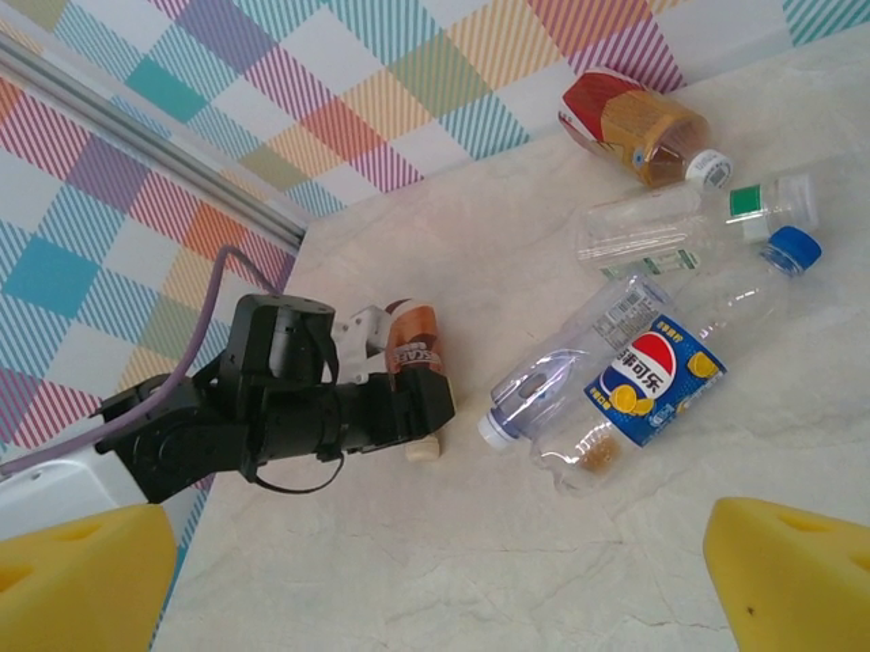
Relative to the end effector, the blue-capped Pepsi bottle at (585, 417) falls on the right.
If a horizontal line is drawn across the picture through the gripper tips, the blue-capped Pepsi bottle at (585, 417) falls above it.
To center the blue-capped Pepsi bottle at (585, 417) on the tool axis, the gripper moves 0.11 m to the right and 0.16 m down.
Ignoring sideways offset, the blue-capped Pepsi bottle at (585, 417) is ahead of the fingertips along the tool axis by 0.26 m.
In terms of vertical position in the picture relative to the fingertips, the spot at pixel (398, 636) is further down.
